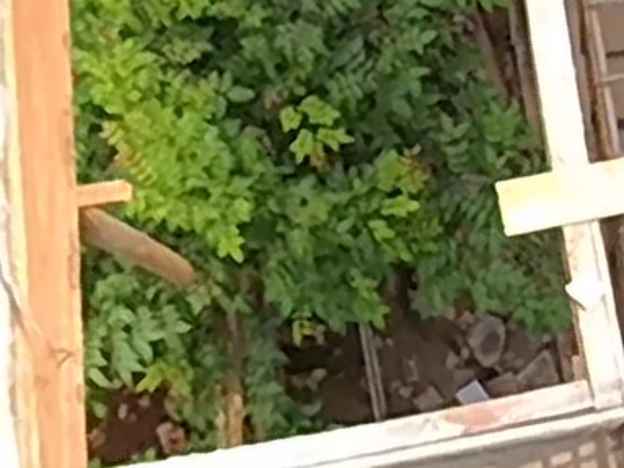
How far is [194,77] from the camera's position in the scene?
2.954m

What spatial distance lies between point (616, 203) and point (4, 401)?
852 mm

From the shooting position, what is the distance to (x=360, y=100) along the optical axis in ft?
9.256

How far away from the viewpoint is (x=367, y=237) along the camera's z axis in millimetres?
2762

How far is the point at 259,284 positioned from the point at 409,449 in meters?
1.459

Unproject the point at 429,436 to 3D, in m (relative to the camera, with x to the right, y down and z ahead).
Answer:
(0.152, 0.259, 1.438)

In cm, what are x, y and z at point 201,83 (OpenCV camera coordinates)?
(-27.5, -38.7, 295.8)

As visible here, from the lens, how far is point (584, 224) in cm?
146.6

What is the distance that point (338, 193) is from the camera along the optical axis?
2723 millimetres

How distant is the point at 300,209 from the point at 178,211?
298 mm

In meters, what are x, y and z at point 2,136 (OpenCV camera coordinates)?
(-0.425, -0.140, 1.682)

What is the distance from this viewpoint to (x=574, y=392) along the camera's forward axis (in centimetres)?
142.5

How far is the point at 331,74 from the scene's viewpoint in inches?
110.22

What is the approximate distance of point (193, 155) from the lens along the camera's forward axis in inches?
106.66

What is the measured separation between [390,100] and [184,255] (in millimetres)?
637

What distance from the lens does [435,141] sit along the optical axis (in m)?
2.925

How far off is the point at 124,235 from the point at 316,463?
103.6 cm
